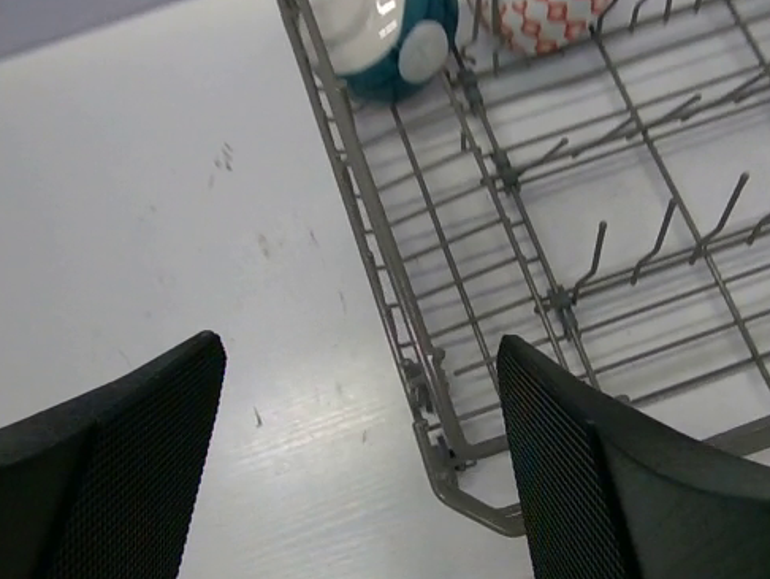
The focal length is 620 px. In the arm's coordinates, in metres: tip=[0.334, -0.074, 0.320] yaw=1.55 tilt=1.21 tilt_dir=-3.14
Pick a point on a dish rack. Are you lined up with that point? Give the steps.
Dish rack: pixel (650, 200)
Spot straight below the gripper: (406, 437)
Gap right in the picture: about 0.190 m
Gap up in the picture: about 0.178 m
Picture right, in the arm's axes = (cos(yaw), sin(yaw)) = (cos(1.55), sin(1.55)) = (0.021, 1.000)
Picture up, in the arm's axes = (-sin(yaw), cos(yaw)) = (-1.000, 0.021)
Move = gap right * picture right + gap up * picture up = 0.190 * (0.021, 1.000) + 0.178 * (-1.000, 0.021) = (-0.174, 0.194) m
Goal = tip + move = (0.334, -0.074) + (-0.174, 0.194) = (0.160, 0.120) m
Length of the move = sqrt((-0.174)^2 + 0.194^2) = 0.261 m
Lined up (within 0.02 m)? 0.261 >= 0.02, so no
